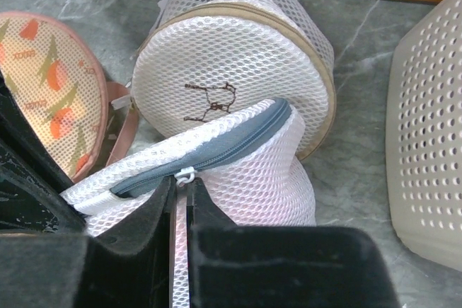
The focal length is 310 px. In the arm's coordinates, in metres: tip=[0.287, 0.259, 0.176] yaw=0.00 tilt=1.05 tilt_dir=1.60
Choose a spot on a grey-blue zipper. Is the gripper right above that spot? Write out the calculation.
Grey-blue zipper: at (229, 147)
Where the gripper would land: (200, 194)
Gap right in the picture ≈ 0.021 m
Gap up in the picture ≈ 0.017 m
Picture right, in the arm's axes = (cos(yaw), sin(yaw)) = (cos(0.00), sin(0.00)) = (1.000, 0.000)
Picture up, in the arm's axes = (-sin(yaw), cos(yaw)) = (0.000, 1.000)
Move = gap right · picture right + gap up · picture up = 0.021 · (1.000, 0.000) + 0.017 · (0.000, 1.000) = (0.021, 0.017) m
New position = tip + move = (0.287, 0.259) + (0.021, 0.017) = (0.308, 0.276) m
Distance to move = √(0.021² + 0.017²) = 0.027 m
Lined up (within 0.02 m)? 0.027 ≥ 0.02, so no
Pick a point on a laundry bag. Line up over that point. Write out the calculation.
Laundry bag: at (235, 50)
Where the gripper would land: (200, 194)
Gap right in the picture ≈ 0.029 m
Gap up in the picture ≈ 0.089 m
Picture right, in the arm's axes = (cos(yaw), sin(yaw)) = (cos(0.00), sin(0.00)) = (1.000, 0.000)
Picture up, in the arm's axes = (-sin(yaw), cos(yaw)) = (0.000, 1.000)
Move = gap right · picture right + gap up · picture up = 0.029 · (1.000, 0.000) + 0.089 · (0.000, 1.000) = (0.029, 0.089) m
New position = tip + move = (0.287, 0.259) + (0.029, 0.089) = (0.316, 0.348) m
Distance to move = √(0.029² + 0.089²) = 0.094 m
Lined up before the move (within 0.02 m)? 0.094 ≥ 0.02, so no
